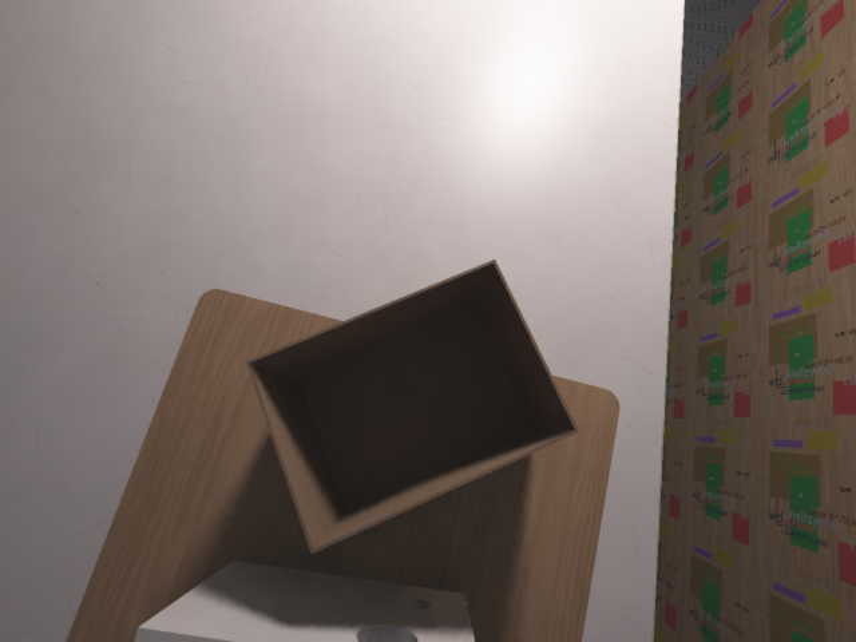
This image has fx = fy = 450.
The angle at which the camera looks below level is 77 deg.
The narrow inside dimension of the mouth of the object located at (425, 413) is 9 centimeters.
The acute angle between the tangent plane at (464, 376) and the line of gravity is 90 deg.
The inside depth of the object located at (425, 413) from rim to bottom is 9 centimeters.
